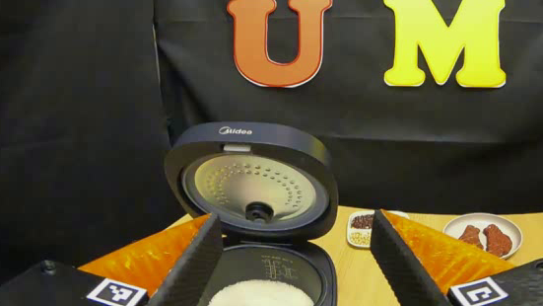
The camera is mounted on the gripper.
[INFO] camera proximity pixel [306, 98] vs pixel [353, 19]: pixel [353, 19]
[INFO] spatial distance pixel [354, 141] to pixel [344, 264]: 394 millimetres
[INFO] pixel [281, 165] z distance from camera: 377 millimetres
